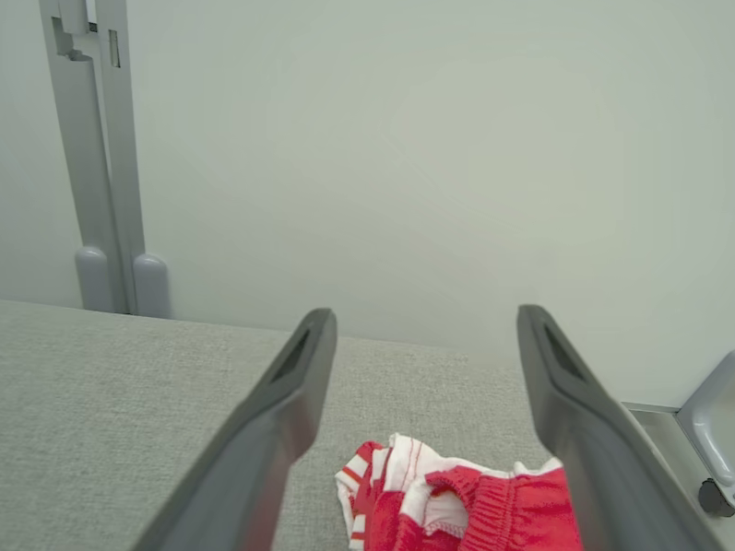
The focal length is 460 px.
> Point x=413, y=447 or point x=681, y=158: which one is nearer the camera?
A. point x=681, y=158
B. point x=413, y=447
B. point x=413, y=447
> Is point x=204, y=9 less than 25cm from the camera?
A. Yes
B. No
B. No
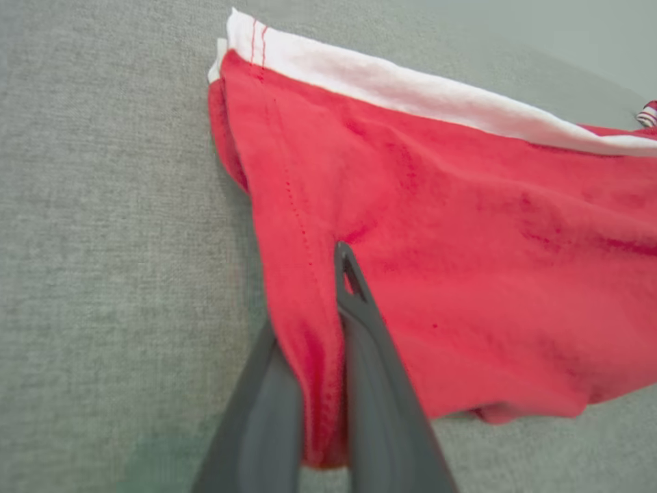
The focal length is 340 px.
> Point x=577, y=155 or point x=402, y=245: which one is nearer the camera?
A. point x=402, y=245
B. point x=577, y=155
A. point x=402, y=245
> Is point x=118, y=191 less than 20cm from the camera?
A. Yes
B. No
A. Yes
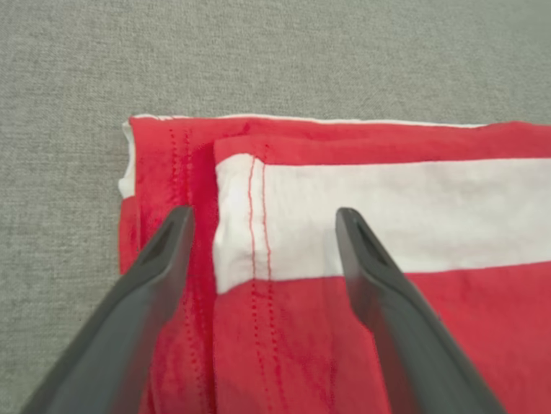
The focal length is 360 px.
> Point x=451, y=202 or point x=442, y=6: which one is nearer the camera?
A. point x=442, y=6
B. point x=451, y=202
B. point x=451, y=202
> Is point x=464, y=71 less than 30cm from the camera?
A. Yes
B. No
A. Yes
